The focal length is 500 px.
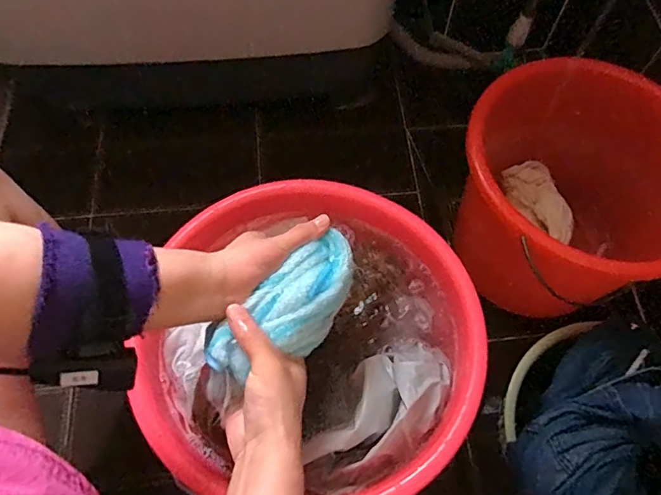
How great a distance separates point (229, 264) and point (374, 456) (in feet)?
0.80

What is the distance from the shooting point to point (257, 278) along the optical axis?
428 millimetres

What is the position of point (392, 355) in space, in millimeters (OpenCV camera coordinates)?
(68, 119, 548)

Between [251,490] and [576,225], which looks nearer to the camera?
[251,490]

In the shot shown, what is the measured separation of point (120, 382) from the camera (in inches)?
15.52

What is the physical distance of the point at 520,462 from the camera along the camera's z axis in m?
0.59

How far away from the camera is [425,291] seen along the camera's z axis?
591 millimetres

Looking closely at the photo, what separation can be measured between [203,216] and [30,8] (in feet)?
1.71

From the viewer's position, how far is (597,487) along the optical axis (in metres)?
0.56

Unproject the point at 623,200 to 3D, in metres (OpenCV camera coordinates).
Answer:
(0.476, -0.076, 0.794)

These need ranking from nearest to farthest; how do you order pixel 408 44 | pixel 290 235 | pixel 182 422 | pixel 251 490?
pixel 251 490
pixel 290 235
pixel 182 422
pixel 408 44

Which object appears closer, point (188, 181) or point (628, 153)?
point (628, 153)

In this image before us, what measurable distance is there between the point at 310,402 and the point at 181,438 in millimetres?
133

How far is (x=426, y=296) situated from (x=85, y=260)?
0.37m

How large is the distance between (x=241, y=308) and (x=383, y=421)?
7.55 inches

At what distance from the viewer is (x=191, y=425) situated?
0.53 metres

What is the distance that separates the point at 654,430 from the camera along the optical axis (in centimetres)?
57.6

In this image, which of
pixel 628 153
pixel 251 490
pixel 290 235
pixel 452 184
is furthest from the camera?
pixel 452 184

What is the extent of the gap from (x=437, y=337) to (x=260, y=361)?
25.1 centimetres

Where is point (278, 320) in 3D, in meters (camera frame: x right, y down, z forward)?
(-0.043, 0.061, 0.423)

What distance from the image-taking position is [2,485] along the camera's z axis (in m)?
0.44

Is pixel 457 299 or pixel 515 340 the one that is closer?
pixel 457 299

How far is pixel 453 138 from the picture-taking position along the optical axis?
103.9cm
